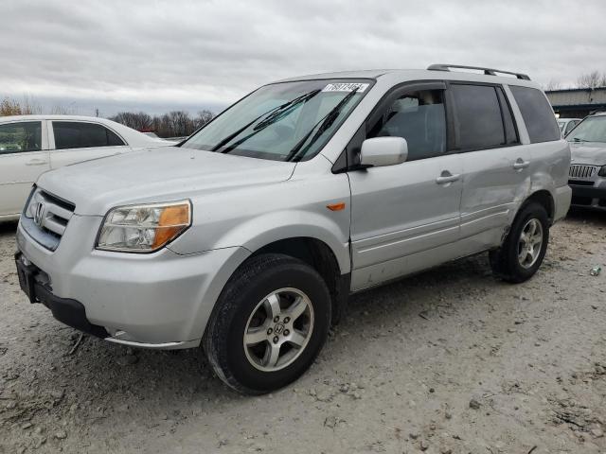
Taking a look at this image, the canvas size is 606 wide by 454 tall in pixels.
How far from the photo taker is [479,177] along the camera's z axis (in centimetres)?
382

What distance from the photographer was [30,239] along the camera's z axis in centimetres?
276

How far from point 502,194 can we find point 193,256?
2740 mm

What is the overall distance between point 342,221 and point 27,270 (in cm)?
172

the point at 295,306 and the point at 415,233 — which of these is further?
the point at 415,233

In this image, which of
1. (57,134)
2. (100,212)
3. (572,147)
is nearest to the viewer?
(100,212)

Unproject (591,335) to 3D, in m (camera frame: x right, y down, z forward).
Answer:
(2.04, 0.77, 3.61)

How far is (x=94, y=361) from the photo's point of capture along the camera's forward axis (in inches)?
124

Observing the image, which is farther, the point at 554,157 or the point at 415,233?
the point at 554,157

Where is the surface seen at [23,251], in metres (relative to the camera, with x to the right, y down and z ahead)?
(-1.56, 0.13, 2.85)

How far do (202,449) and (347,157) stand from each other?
5.73ft

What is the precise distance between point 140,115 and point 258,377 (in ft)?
41.6

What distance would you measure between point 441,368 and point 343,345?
65 cm

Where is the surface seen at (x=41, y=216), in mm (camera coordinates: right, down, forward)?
(-1422, -59, 2775)

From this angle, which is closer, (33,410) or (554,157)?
(33,410)

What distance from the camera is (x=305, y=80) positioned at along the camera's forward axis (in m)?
3.79

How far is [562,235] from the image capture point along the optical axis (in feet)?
21.7

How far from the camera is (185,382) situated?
2.98 metres

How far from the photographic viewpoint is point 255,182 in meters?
2.68

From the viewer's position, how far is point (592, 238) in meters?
6.50

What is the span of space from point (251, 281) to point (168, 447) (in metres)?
0.87

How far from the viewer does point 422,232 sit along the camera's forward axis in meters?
3.46

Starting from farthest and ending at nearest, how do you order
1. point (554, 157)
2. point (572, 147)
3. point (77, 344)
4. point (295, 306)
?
point (572, 147) > point (554, 157) > point (77, 344) > point (295, 306)
